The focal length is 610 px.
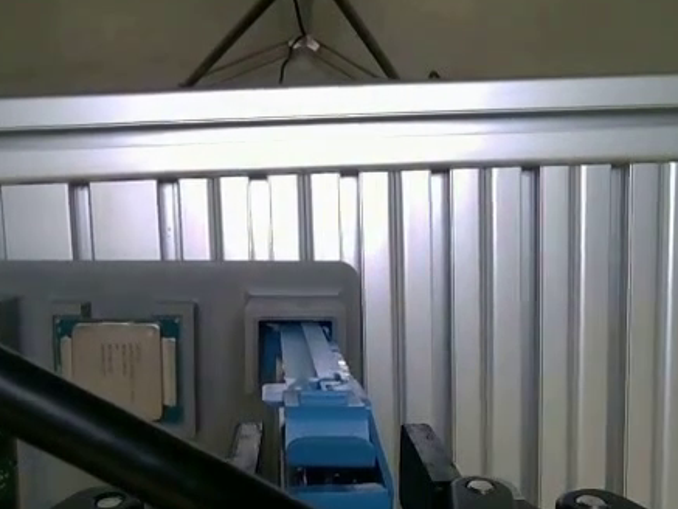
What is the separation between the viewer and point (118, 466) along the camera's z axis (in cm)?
6.3

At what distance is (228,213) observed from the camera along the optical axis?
0.27 metres

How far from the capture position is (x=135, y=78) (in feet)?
3.45

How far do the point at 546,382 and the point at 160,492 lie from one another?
24.9cm

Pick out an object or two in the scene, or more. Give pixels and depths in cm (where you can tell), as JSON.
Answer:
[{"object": "chip", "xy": [118, 367], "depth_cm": 24.3}, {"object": "disk", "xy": [334, 455], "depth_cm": 10.7}, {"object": "thick black cable", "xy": [25, 416]}]

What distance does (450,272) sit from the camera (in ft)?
0.91

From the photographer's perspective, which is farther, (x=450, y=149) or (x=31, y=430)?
(x=450, y=149)

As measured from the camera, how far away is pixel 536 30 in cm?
113.5

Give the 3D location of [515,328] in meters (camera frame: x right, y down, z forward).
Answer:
(0.079, 0.034, 0.282)

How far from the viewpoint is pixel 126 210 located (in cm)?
26.3

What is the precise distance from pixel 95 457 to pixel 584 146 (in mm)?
266

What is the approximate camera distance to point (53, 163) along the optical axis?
0.26 m

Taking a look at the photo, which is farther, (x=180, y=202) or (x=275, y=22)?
(x=275, y=22)

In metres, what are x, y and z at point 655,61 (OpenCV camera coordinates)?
(0.566, -0.346, 1.155)

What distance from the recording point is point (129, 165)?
0.863 feet

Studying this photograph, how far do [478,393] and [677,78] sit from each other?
16.5cm

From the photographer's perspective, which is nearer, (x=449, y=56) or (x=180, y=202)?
(x=180, y=202)

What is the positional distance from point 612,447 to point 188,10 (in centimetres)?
100.8
